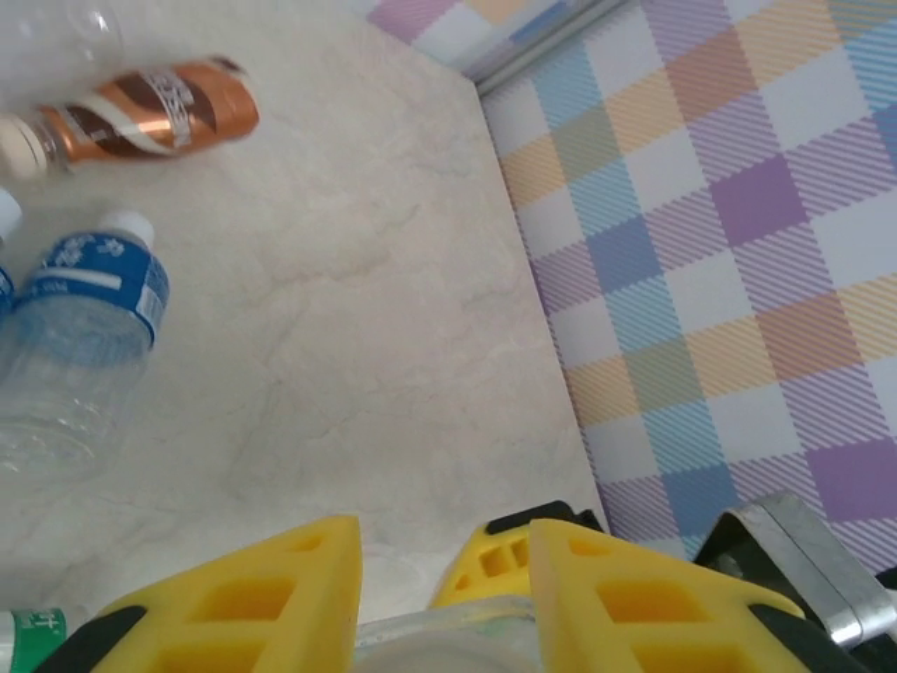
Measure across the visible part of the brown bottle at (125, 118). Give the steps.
Actual size ≈ 4.8 cm
Edge pixels: (118, 76), (132, 159)
Size in pixels = √((132 - 118)² + (159 - 76)²) = 84 px
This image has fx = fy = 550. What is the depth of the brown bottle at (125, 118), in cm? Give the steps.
Depth = focal length × actual size / size in pixels = 550 × 4.8 / 84 = 31.4 cm
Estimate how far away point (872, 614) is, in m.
0.139
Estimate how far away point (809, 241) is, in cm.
64.6
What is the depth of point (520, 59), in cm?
81.5
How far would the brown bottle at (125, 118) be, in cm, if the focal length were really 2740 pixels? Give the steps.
Depth = focal length × actual size / size in pixels = 2740 × 4.8 / 84 = 156.6 cm
